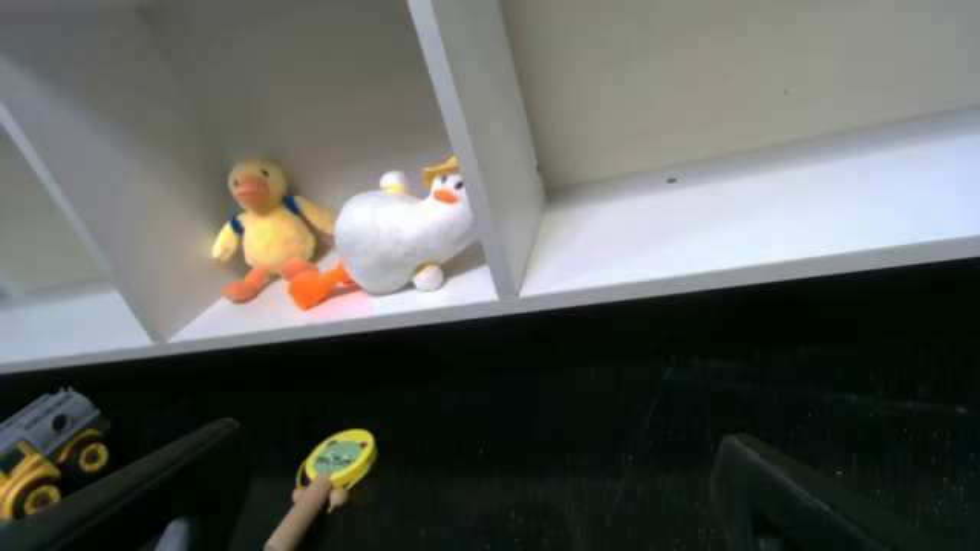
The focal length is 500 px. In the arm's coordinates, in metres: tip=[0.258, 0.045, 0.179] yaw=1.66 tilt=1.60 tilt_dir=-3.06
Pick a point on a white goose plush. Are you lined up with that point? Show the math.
White goose plush: pixel (403, 231)
Where the gripper would land, going straight down: below the image
Offset right in the image ≈ -0.077 m
Offset up in the image ≈ 0.253 m
Image right, in the arm's axes = (cos(yaw), sin(yaw)) = (cos(1.66), sin(1.66)) = (-0.089, 0.996)
Image up, in the arm's axes = (-sin(yaw), cos(yaw)) = (-0.996, -0.089)
Move = offset right × image right + offset up × image up = -0.077 × (-0.089, 0.996) + 0.253 × (-0.996, -0.089) = (-0.245, -0.099) m
New position = tip + move = (0.258, 0.045) + (-0.245, -0.099) = (0.013, -0.054) m
Length of the move = √((-0.245)² + (-0.099)²) = 0.264 m
Lined up (within 0.02 m)? 0.264 ≥ 0.02, so no
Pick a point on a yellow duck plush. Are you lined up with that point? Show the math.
Yellow duck plush: pixel (270, 230)
Where the gripper would land, going straight down: below the image
Offset right in the image ≈ -0.224 m
Offset up in the image ≈ 0.352 m
Image right, in the arm's axes = (cos(yaw), sin(yaw)) = (cos(1.66), sin(1.66)) = (-0.089, 0.996)
Image up, in the arm's axes = (-sin(yaw), cos(yaw)) = (-0.996, -0.089)
Move = offset right × image right + offset up × image up = -0.224 × (-0.089, 0.996) + 0.352 × (-0.996, -0.089) = (-0.331, -0.254) m
New position = tip + move = (0.258, 0.045) + (-0.331, -0.254) = (-0.073, -0.209) m
Length of the move = √((-0.331)² + (-0.254)²) = 0.417 m
Lined up (within 0.02 m)? 0.417 ≥ 0.02, so no
